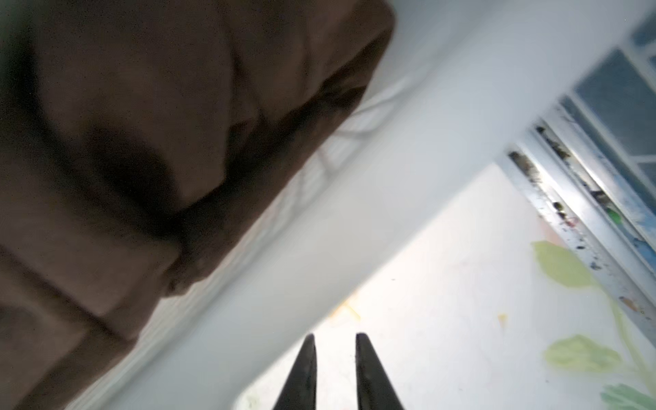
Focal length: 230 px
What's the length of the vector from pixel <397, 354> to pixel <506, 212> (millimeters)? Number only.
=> 104
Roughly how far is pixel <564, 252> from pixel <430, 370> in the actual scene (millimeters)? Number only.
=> 102
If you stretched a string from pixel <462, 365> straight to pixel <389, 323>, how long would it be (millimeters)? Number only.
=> 52
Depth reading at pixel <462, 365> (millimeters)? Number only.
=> 146
